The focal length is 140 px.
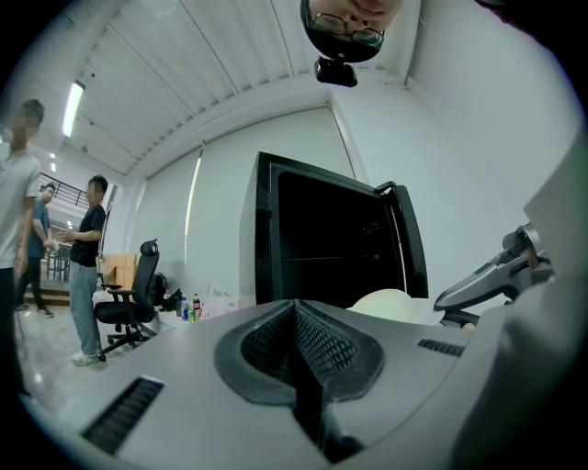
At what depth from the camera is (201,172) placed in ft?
5.24

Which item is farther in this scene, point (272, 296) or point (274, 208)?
point (274, 208)

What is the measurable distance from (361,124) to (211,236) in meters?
1.76

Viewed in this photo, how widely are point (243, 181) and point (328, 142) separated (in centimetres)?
96.1

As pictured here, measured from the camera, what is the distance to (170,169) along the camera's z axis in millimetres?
1906

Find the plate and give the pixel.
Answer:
(390, 302)

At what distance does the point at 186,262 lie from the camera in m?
1.32

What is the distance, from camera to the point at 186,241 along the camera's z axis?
4.559 ft

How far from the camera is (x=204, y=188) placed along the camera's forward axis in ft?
4.91

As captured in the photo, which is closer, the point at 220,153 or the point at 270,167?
the point at 270,167

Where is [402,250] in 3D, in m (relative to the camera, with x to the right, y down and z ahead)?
(0.288, 0.046, 0.299)

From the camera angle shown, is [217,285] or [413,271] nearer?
[413,271]

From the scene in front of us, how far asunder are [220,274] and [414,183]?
5.729 ft

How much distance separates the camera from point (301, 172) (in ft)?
0.80

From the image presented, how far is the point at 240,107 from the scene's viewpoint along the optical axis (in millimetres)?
1350

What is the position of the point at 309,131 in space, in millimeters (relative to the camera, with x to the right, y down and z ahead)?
(196, -1121, 1326)

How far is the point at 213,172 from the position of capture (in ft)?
5.00

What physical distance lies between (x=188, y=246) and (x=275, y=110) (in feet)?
6.32
